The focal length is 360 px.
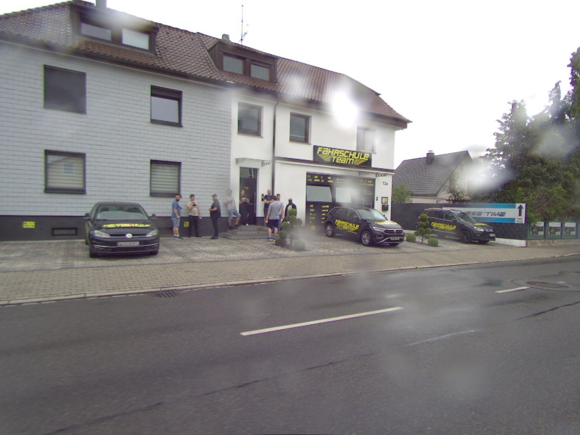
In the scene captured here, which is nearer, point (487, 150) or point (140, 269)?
point (140, 269)

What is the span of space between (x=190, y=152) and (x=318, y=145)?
6.69m

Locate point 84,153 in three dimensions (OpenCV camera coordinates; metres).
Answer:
(-7.55, -2.28, 13.29)

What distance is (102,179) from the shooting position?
44.7ft

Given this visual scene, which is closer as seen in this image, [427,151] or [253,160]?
[253,160]

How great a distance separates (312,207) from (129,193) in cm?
877

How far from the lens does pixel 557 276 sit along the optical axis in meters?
9.68

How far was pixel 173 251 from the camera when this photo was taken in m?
10.8

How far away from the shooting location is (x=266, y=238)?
14677 mm

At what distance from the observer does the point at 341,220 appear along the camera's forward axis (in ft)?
52.9

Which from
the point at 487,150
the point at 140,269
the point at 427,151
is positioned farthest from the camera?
the point at 427,151

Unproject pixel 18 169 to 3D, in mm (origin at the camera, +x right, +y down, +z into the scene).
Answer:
(-9253, -1590, 12341)

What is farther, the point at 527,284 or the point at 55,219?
the point at 55,219

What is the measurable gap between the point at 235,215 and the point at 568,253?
15.1m

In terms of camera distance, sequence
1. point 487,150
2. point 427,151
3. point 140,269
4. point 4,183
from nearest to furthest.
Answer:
point 140,269 → point 4,183 → point 487,150 → point 427,151

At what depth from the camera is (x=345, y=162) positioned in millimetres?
19498

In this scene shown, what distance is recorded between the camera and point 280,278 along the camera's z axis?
27.6 feet

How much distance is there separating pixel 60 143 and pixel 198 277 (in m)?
8.80

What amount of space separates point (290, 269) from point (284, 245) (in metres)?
4.04

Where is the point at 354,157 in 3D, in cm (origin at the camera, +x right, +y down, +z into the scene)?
(361, -320, 1993)

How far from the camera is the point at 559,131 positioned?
2480cm

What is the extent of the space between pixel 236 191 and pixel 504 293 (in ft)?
38.7

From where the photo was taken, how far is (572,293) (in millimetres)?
7106
